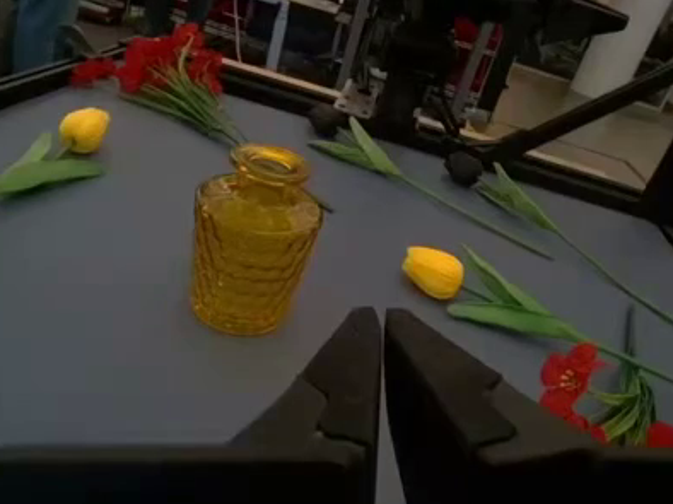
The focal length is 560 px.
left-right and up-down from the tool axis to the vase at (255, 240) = 5 cm left, then 4 cm down
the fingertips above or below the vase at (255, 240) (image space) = below
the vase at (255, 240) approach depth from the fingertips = 18 cm
